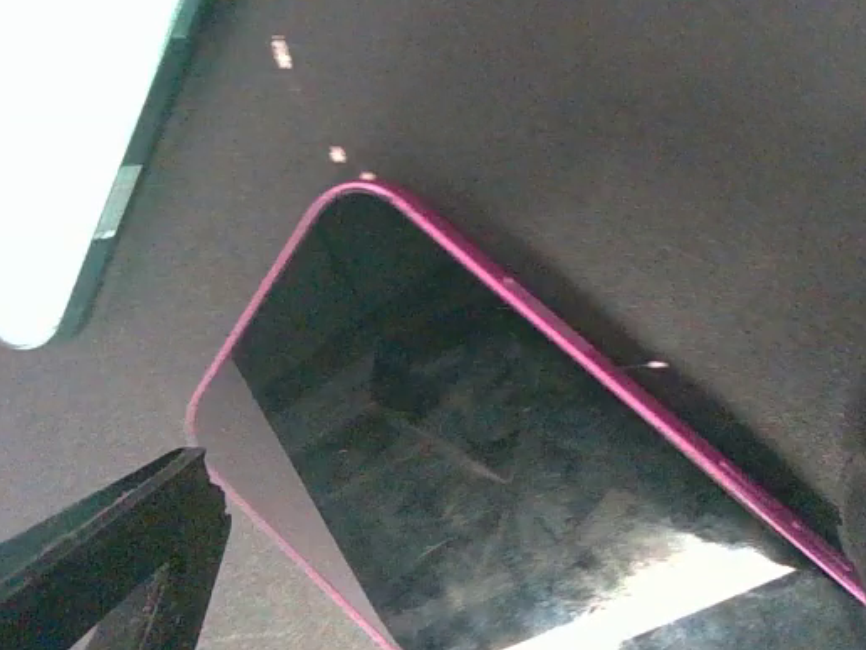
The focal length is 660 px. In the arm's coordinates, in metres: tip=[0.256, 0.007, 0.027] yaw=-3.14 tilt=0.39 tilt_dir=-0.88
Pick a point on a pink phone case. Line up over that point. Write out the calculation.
Pink phone case: pixel (235, 422)
Where the gripper would land: (554, 438)
Gap right in the image ≈ -0.064 m
Gap up in the image ≈ -0.005 m (as if seen from straight overhead; perspective puts the point's pixel above the landing spot)
Image right, in the arm's axes = (cos(yaw), sin(yaw)) = (cos(-3.14), sin(-3.14)) = (-1.000, -0.002)
Image up, in the arm's axes = (-sin(yaw), cos(yaw)) = (0.002, -1.000)
Move = gap right × image right + gap up × image up = -0.064 × (-1.000, -0.002) + (-0.005) × (0.002, -1.000) = (0.064, 0.005) m
Target = tip + move = (0.256, 0.007) + (0.064, 0.005) = (0.320, 0.012) m
Distance to move = √(0.064² + 0.005²) = 0.064 m
Lined up to begin with (within 0.02 m)? 0.064 ≥ 0.02, so no
